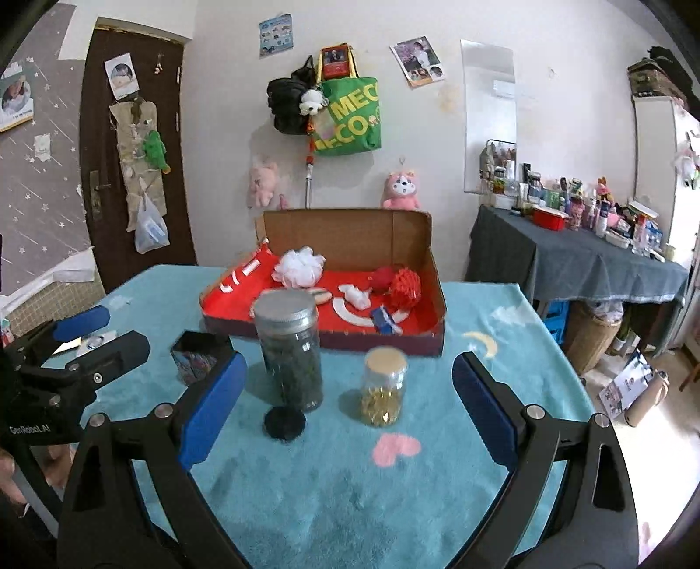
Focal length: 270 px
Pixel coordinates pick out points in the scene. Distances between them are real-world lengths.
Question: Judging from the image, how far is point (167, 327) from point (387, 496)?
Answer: About 43.7cm

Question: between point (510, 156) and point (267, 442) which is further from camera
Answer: Point (510, 156)

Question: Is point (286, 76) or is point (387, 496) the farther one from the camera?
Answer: Point (286, 76)

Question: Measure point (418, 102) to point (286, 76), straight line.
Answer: About 72.8cm

